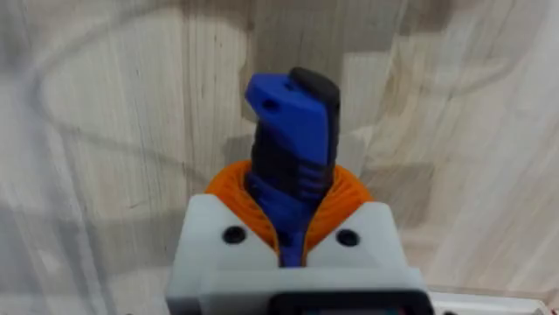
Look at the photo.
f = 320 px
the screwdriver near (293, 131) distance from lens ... 15 cm
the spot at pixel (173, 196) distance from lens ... 26 cm
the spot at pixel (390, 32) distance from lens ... 21 cm
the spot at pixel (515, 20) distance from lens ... 20 cm
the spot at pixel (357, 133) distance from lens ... 24 cm
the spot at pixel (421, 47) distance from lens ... 21 cm
